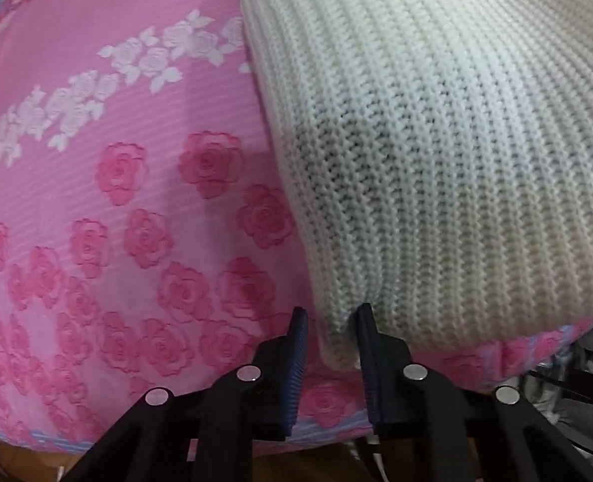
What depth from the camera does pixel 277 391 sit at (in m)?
0.08

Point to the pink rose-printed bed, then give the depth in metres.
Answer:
(107, 211), 0.154 metres

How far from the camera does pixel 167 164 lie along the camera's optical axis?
0.16 meters

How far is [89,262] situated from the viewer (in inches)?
6.01

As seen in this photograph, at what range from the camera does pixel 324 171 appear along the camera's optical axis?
117mm

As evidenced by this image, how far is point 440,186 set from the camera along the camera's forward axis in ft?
0.34

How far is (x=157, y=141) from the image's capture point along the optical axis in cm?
15.7

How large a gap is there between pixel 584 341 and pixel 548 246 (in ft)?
3.63

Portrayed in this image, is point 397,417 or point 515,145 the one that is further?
point 515,145

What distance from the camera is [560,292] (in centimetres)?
8.6

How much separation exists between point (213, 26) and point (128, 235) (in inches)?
5.59

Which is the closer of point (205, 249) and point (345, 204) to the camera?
point (345, 204)

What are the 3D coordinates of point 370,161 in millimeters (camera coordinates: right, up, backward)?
(27, 30, -109)

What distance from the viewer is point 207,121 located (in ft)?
0.52

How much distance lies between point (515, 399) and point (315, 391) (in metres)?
0.11

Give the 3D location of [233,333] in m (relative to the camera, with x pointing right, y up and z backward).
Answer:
(-0.033, -0.047, -0.151)

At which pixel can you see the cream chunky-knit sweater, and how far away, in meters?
(457, 136), 0.098 meters

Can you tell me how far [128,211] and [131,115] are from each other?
0.06 metres

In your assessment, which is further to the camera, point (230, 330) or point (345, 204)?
point (230, 330)
